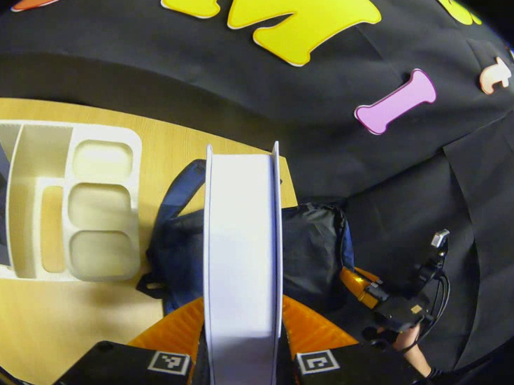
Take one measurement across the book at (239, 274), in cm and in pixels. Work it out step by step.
Actual size: about 3.8 cm
Endpoints: (203, 274), (282, 274)
Size in the image = 282 - 203 = 79 px
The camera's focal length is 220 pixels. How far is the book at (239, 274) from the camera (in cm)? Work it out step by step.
Depth = focal length * actual size / size in the image = 220 * 3.8 / 79 = 10.6 cm
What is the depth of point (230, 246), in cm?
10.4
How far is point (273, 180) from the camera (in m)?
0.111
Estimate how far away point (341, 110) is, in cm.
52.2
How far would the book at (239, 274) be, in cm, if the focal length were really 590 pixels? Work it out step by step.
Depth = focal length * actual size / size in the image = 590 * 3.8 / 79 = 28.4 cm
